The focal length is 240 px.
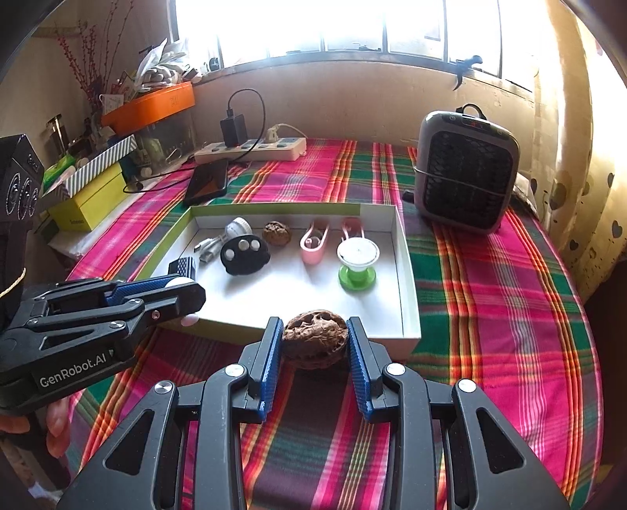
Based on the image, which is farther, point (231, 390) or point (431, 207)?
point (431, 207)

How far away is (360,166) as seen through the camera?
0.389 metres

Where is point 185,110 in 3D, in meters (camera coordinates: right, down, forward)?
(-0.348, -0.423, 0.503)

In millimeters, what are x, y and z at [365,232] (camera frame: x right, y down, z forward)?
(58, -33, 253)

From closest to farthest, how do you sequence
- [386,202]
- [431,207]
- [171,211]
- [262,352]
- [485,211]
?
1. [262,352]
2. [485,211]
3. [431,207]
4. [386,202]
5. [171,211]

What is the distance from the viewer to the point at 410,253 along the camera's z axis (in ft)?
0.763

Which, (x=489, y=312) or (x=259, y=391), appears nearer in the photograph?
(x=259, y=391)

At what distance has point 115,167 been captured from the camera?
0.375 metres

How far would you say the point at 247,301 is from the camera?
20.5 cm

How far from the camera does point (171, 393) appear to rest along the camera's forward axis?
0.061 m

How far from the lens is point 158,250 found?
0.216m

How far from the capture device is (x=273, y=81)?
0.457 m

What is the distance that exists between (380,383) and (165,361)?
17.8 centimetres

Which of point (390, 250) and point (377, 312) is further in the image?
point (390, 250)

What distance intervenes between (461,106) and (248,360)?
0.601 m

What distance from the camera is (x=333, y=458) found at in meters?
0.114

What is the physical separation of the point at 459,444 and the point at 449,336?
13.5 cm

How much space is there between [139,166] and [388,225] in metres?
0.650

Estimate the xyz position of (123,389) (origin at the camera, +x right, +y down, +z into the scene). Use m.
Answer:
(-0.166, 0.111, 0.142)

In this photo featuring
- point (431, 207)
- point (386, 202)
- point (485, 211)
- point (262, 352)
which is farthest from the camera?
point (386, 202)

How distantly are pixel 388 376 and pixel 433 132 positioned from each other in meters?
0.232

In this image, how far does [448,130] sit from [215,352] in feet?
0.964

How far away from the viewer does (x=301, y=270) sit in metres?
0.224
